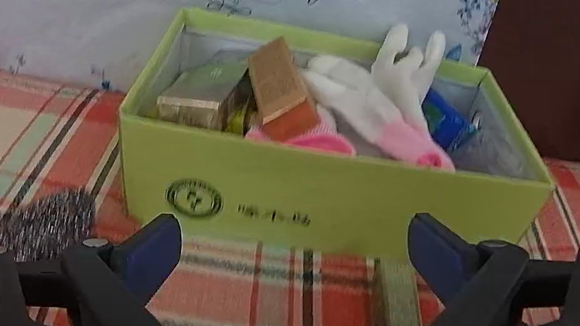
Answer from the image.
[request] Set the gripper width for the gold carton at pixel 282,89: how wide is it?
(1) 0.017 metres
(2) 0.136 metres
(3) 0.033 metres
(4) 0.068 metres
[reply] (3) 0.033 metres
[request] In terms of distance to the camera, which is greater: the green open box at pixel 332,191 or the steel wool scourer at pixel 49,225?
(1) the steel wool scourer
(2) the green open box
[reply] (2) the green open box
[request] How far from the camera would you say the gold carton at pixel 282,89 is?
(1) 0.554 metres
(2) 0.288 metres
[reply] (2) 0.288 metres
